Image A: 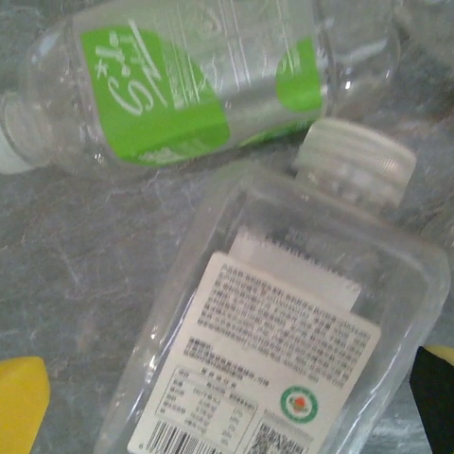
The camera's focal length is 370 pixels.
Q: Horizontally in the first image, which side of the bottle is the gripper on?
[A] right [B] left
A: A
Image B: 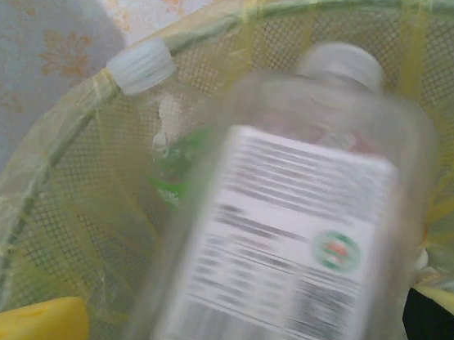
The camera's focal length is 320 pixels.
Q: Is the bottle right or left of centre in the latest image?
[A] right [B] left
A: A
